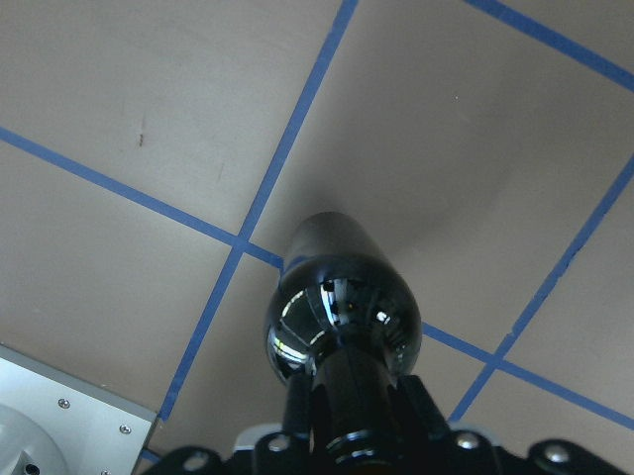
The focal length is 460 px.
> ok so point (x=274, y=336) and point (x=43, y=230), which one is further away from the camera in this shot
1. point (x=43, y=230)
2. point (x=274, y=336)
1
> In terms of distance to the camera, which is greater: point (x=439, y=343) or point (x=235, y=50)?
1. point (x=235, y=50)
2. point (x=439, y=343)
2
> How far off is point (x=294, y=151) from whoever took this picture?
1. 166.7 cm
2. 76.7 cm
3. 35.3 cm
3
